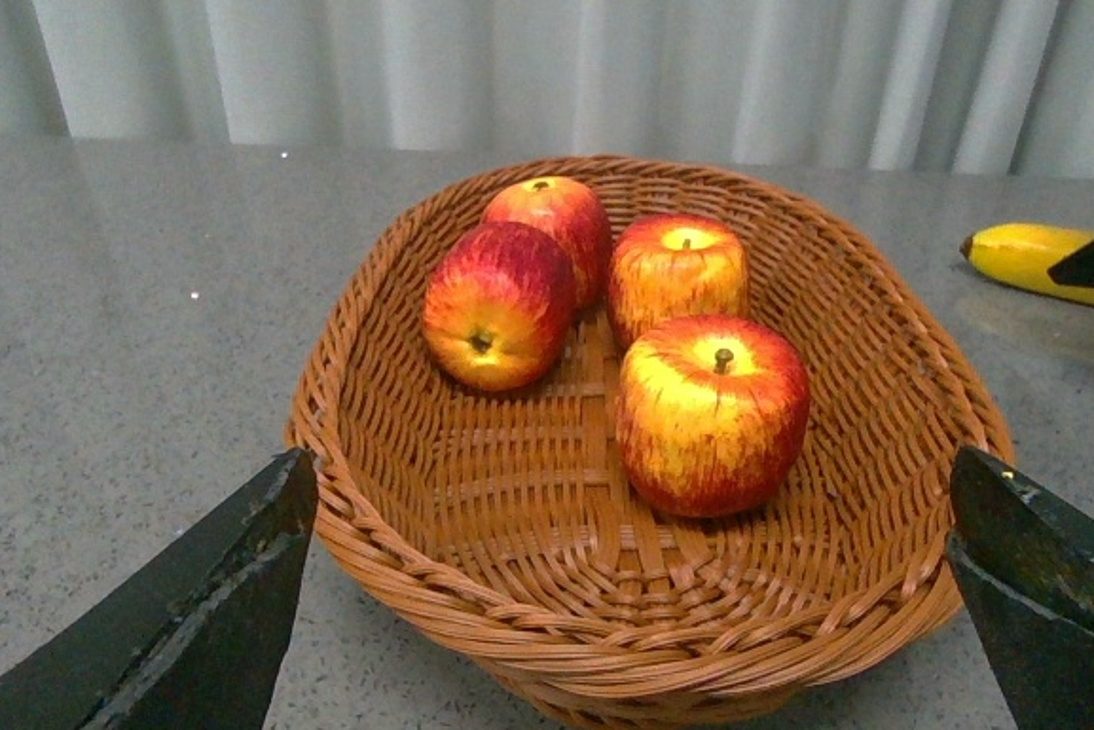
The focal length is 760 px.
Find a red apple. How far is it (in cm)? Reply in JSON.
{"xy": [677, 262], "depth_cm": 33.2}
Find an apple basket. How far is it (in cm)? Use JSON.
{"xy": [484, 512], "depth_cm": 27.9}
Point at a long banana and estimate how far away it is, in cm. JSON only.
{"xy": [1015, 253], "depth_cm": 45.9}
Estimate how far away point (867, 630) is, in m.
0.17
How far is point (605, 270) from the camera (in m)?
0.39
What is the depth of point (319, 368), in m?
0.27
